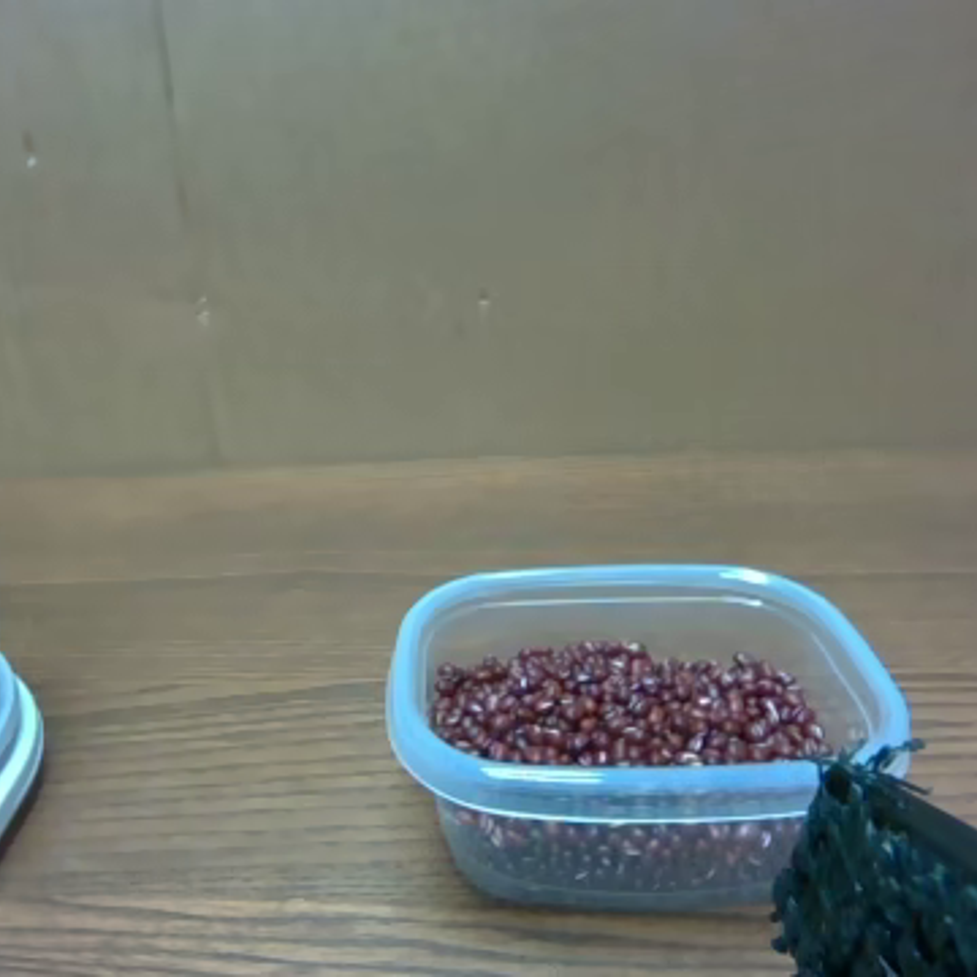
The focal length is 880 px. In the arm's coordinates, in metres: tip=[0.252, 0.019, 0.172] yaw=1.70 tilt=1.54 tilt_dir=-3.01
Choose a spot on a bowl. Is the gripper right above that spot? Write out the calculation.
Bowl: at (647, 839)
Where the gripper would land: below the picture
Gap right in the picture ≈ 0.066 m
Gap up in the picture ≈ 0.113 m
Picture right, in the arm's axes = (cos(yaw), sin(yaw)) = (cos(1.70), sin(1.70)) = (-0.129, 0.992)
Picture up, in the arm's axes = (-sin(yaw), cos(yaw)) = (-0.992, -0.129)
Move = gap right · picture right + gap up · picture up = 0.066 · (-0.129, 0.992) + 0.113 · (-0.992, -0.129) = (-0.121, 0.051) m
Target = tip + move = (0.252, 0.019) + (-0.121, 0.051) = (0.131, 0.070) m
Length of the move = √((-0.121)² + 0.051²) = 0.131 m
Lined up (within 0.02 m)? 0.131 ≥ 0.02, so no
